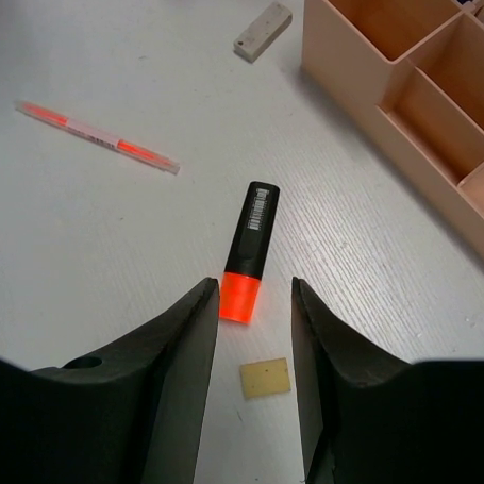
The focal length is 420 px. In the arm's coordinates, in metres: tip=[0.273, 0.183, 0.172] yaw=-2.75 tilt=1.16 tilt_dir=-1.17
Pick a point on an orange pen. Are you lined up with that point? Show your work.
Orange pen: pixel (43, 114)
Going straight down, the gripper lands at: (265, 324)
Offset right in the image ≈ -0.187 m
Offset up in the image ≈ 0.167 m
Image right, in the arm's axes = (cos(yaw), sin(yaw)) = (cos(-2.75), sin(-2.75)) = (-0.924, -0.382)
Image up, in the arm's axes = (-sin(yaw), cos(yaw)) = (0.382, -0.924)
Move = offset right * image right + offset up * image up = -0.187 * (-0.924, -0.382) + 0.167 * (0.382, -0.924) = (0.237, -0.083) m
New position = tip + move = (0.273, 0.183) + (0.237, -0.083) = (0.510, 0.100) m
Distance to move = sqrt(0.237^2 + (-0.083)^2) = 0.251 m
Lined up (within 0.02 m)? 0.251 >= 0.02, so no
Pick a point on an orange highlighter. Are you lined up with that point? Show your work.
Orange highlighter: pixel (246, 260)
Going straight down, the gripper lands at: (265, 324)
Offset right in the image ≈ -0.013 m
Offset up in the image ≈ 0.043 m
Image right, in the arm's axes = (cos(yaw), sin(yaw)) = (cos(-2.75), sin(-2.75)) = (-0.924, -0.382)
Image up, in the arm's axes = (-sin(yaw), cos(yaw)) = (0.382, -0.924)
Move = offset right * image right + offset up * image up = -0.013 * (-0.924, -0.382) + 0.043 * (0.382, -0.924) = (0.028, -0.035) m
New position = tip + move = (0.273, 0.183) + (0.028, -0.035) = (0.301, 0.148) m
Distance to move = sqrt(0.028^2 + (-0.035)^2) = 0.045 m
Lined up (within 0.02 m)? 0.045 >= 0.02, so no
